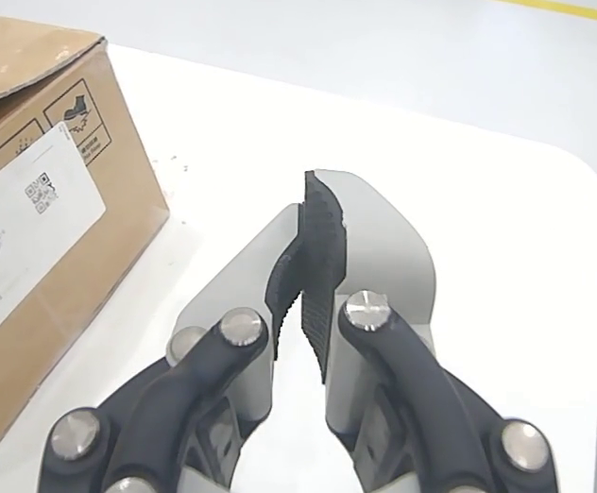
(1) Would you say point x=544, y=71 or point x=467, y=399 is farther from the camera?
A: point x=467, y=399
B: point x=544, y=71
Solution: B: point x=544, y=71
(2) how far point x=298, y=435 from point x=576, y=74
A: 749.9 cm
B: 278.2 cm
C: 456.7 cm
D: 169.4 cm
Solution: D: 169.4 cm
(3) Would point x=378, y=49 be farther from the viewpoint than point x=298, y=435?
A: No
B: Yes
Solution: B: Yes
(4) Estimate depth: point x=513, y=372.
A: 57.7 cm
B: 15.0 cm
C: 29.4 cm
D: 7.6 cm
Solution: C: 29.4 cm
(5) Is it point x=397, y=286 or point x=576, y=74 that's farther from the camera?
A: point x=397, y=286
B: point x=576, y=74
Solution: B: point x=576, y=74
